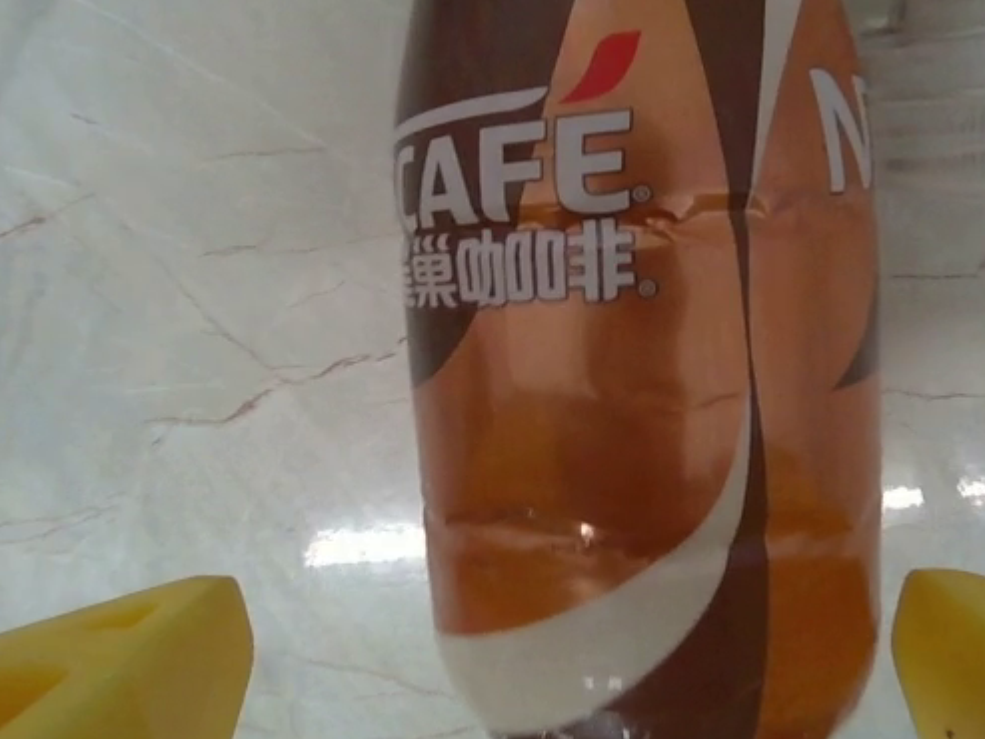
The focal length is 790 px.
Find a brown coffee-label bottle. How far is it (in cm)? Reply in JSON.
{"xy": [634, 146], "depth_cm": 7.3}
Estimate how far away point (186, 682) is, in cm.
7.9
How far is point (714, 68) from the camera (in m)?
0.074
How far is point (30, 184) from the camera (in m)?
0.148
